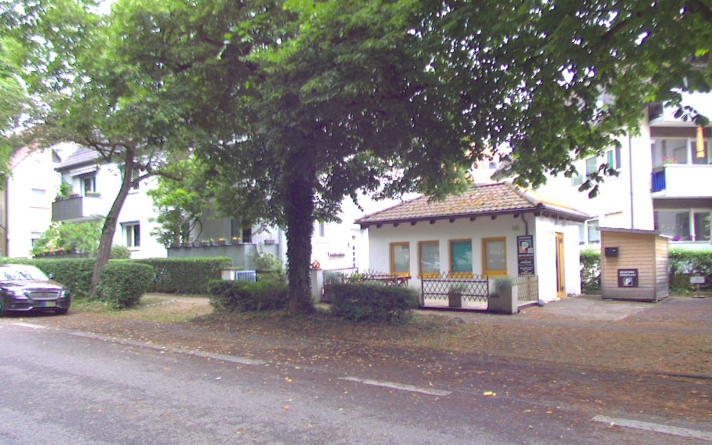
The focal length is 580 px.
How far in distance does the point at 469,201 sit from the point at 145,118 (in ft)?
37.0

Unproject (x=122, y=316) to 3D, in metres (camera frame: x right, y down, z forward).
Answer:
(-6.53, 2.57, 16.17)

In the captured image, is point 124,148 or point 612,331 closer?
point 612,331

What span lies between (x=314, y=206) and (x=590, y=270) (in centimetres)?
1276

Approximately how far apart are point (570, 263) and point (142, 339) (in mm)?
14089

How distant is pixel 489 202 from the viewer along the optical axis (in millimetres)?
18526

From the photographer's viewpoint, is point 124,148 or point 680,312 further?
point 124,148

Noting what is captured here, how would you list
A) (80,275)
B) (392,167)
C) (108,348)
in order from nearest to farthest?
1. (108,348)
2. (392,167)
3. (80,275)

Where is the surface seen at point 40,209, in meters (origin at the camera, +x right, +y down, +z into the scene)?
(-21.65, -0.82, 39.83)

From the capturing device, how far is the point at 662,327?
11.6 metres

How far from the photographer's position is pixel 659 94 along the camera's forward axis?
7.58m

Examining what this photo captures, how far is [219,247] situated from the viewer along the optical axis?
2260 cm

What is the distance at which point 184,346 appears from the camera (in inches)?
398

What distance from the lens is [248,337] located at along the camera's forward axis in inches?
447

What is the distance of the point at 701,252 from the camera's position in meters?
19.0

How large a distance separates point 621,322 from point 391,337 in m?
5.71

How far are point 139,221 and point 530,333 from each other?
75.6 feet

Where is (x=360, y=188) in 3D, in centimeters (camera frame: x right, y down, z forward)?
(9, -73, 1318)

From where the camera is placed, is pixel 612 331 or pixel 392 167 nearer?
pixel 612 331

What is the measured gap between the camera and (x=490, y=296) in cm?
1489

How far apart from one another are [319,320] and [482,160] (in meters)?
4.95

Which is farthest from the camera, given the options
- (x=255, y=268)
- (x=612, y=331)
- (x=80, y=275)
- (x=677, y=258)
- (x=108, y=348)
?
(x=255, y=268)

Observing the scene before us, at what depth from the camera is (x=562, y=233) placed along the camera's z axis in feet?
63.0
